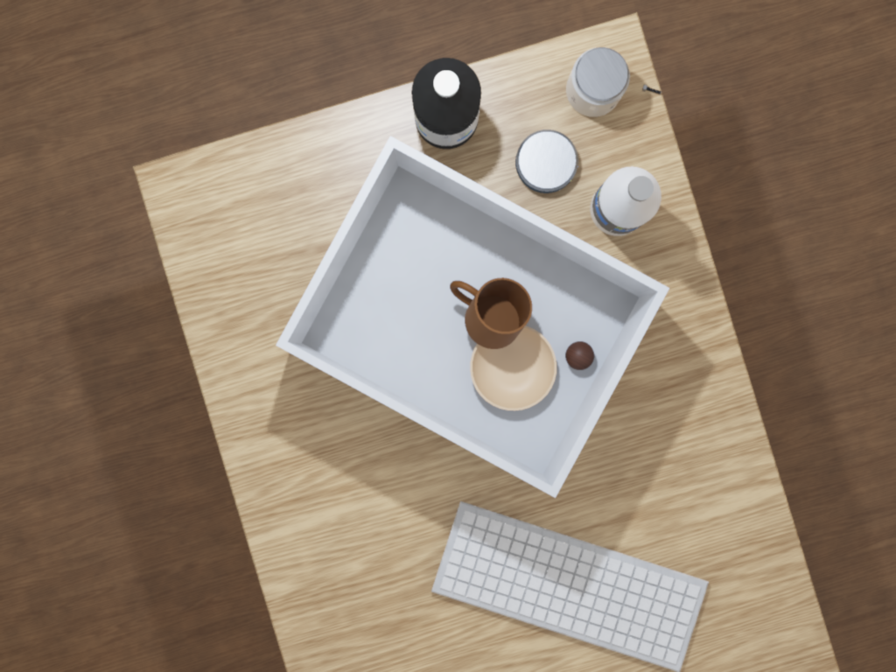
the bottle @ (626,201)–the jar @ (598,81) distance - 0.19 m.
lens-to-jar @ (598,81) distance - 2.32 m.
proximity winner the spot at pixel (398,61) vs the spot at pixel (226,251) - The spot at pixel (226,251).
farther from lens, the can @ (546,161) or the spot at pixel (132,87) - The spot at pixel (132,87).
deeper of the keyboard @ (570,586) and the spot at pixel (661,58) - The spot at pixel (661,58).
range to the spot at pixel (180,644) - 3.38 m.
